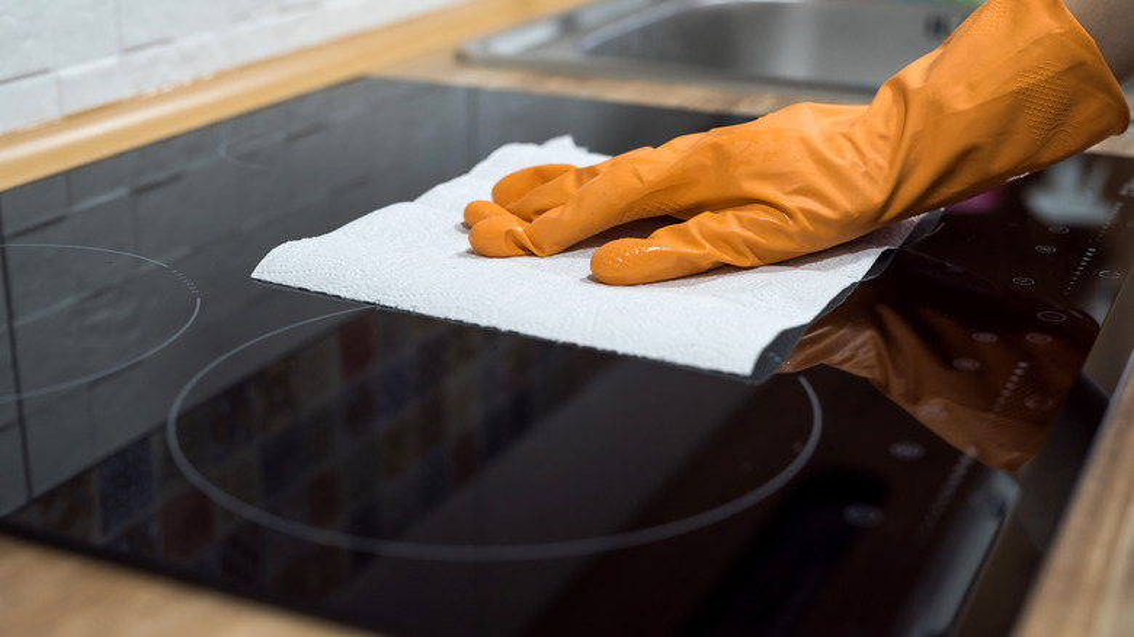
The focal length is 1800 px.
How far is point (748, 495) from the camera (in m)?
0.579
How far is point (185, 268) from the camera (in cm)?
76.5
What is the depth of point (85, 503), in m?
0.579
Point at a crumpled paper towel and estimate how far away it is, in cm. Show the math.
Position in the image: (566, 282)
Opposite edges: (269, 253), (851, 288)
Apparent size = sqrt((851 - 269)^2 + (288 - 253)^2) = 583 px
Real size ≈ 23.0 cm
Distance = focal length * real size / apparent size = 1800 * 23.0 / 583 = 71.0 cm
